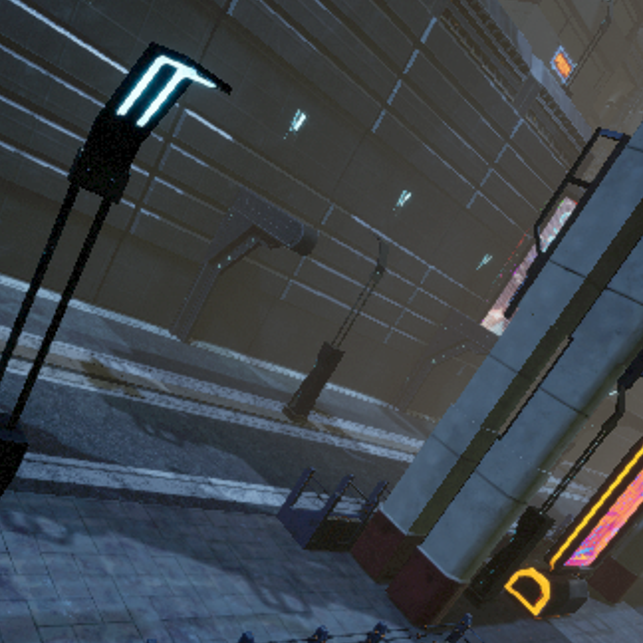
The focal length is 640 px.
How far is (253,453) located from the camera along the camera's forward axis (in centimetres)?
1455

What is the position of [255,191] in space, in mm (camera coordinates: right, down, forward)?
(-2072, -3729, 20360)

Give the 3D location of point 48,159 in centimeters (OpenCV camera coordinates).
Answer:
(-678, -382, 1646)

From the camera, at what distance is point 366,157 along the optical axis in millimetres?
22385

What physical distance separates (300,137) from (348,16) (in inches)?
130

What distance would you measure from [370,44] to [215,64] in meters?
5.00

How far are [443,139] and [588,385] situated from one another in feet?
49.9

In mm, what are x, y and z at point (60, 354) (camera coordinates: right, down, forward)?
(-5852, 802, 14059)

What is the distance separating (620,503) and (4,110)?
19.7m

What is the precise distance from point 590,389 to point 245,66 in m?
13.1

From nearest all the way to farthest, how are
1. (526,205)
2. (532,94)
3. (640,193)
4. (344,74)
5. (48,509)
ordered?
(48,509), (640,193), (344,74), (532,94), (526,205)

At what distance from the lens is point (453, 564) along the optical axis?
10.7 m

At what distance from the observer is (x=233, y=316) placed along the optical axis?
21908mm

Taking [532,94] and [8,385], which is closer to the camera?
[8,385]

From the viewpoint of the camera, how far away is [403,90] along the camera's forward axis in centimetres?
2185

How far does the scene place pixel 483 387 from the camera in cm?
1145

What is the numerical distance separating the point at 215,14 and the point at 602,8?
98.5ft

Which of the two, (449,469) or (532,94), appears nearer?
(449,469)

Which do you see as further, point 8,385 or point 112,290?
point 112,290

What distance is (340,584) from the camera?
10904 millimetres

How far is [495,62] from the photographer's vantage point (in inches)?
953

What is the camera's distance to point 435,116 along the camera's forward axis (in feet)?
75.7

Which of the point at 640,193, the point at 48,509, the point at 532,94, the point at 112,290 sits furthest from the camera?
the point at 532,94
